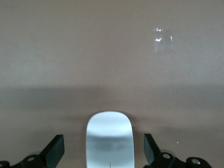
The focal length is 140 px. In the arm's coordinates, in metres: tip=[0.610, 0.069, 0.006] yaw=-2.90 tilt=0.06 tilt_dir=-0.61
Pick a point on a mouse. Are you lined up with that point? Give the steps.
Mouse: at (110, 139)
Going straight down, the gripper lands at: (105, 132)
Offset right in the picture ≈ 0.006 m
Offset up in the picture ≈ -0.009 m
Picture right, in the arm's axes = (cos(yaw), sin(yaw)) = (cos(-2.90), sin(-2.90)) = (-0.971, -0.239)
Picture up, in the arm's axes = (-sin(yaw), cos(yaw)) = (0.239, -0.971)
Move = offset right × picture right + offset up × picture up = 0.006 × (-0.971, -0.239) + (-0.009) × (0.239, -0.971) = (-0.008, 0.007) m
Target = tip + move = (0.610, 0.069) + (-0.008, 0.007) = (0.602, 0.076) m
Distance to move = √((-0.008)² + 0.007²) = 0.011 m
Lined up (within 0.02 m)? 0.011 < 0.02, so yes
